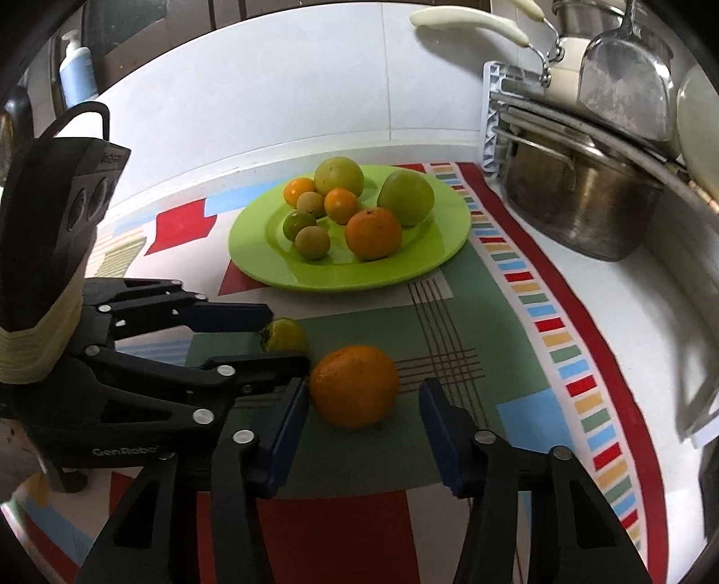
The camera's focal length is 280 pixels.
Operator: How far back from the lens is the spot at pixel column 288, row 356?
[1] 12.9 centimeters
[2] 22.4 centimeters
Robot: [1] 12.9 centimeters
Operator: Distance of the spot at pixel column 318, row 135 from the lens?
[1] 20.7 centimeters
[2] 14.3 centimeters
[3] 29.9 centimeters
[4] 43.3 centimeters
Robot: [3] 29.9 centimeters
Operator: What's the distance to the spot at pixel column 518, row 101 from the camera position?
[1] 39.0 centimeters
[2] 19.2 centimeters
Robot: [2] 19.2 centimeters
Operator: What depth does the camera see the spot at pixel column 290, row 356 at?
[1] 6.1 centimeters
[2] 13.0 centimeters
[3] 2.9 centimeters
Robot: [2] 13.0 centimeters
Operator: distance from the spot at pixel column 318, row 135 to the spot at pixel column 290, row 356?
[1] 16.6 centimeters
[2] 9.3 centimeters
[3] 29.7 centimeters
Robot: [3] 29.7 centimeters
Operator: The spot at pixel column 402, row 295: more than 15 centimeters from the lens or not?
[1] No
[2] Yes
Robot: [2] Yes
